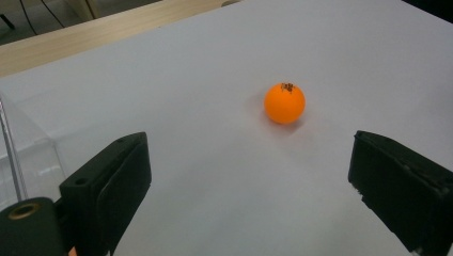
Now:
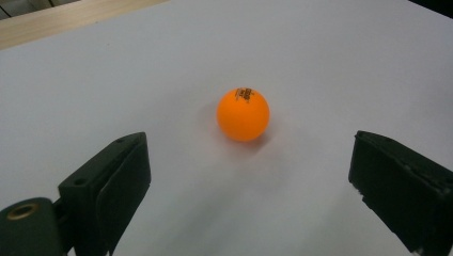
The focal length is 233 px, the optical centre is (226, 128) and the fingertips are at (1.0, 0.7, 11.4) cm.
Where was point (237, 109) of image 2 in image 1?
[282, 98]
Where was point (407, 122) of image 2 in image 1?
[414, 118]
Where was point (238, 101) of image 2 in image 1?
[283, 92]
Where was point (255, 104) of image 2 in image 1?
[296, 94]
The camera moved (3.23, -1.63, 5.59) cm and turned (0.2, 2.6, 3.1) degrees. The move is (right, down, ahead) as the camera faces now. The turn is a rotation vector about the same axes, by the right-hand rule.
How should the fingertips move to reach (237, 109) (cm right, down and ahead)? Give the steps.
In image 1: (282, 98)
Lens distortion: small
Corrected for the turn = (282, 98) rotated by (-0.2, -2.6, -3.1) degrees = (269, 96)
Disparity in x = 269 - 237 = 32 px
Pixels from centre = 269 - 226 = 43 px
Depth = (focal length * move right - pixels from centre * move ahead) / disparity = (233 * 3.23 - 43 * 5.59) / 32 = (752.59 - 240.37) / 32 = 512.22 / 32 = 16.0 cm
Right of the camera = (x - centre x) * depth / focal length = (237 - 226) * 16.0 / 233 = 0.8 cm
Down from the camera = (y - centre y) * depth / focal length = (109 - 128) * 16.0 / 233 = -1.3 cm
From the fingertips = (right, down, depth) - fingertips = (0.8, -1.3, 16.0) - (1.0, 0.7, 11.4) = (-0.2, -2.0, 4.6) cm
Would the fingertips close on that exact spot? no
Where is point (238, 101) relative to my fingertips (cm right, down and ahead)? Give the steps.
In image 1: (283, 92)
Lens distortion: small
Corrected for the turn = (283, 92) rotated by (-0.2, -2.6, -3.1) degrees = (270, 90)
Disparity in x = 270 - 238 = 32 px
Pixels from centre = 270 - 226 = 44 px
Depth = (focal length * move right - pixels from centre * move ahead) / disparity = (233 * 3.23 - 44 * 5.59) / 32 = (752.59 - 245.96) / 32 = 506.63 / 32 = 15.8 cm
Right of the camera = (x - centre x) * depth / focal length = (238 - 226) * 15.8 / 233 = 0.8 cm
Down from the camera = (y - centre y) * depth / focal length = (101 - 128) * 15.8 / 233 = -1.8 cm
From the fingertips = (right, down, depth) - fingertips = (0.8, -1.8, 15.8) - (1.0, 0.7, 11.4) = (-0.2, -2.5, 4.4) cm
Would the fingertips close on that exact spot? no
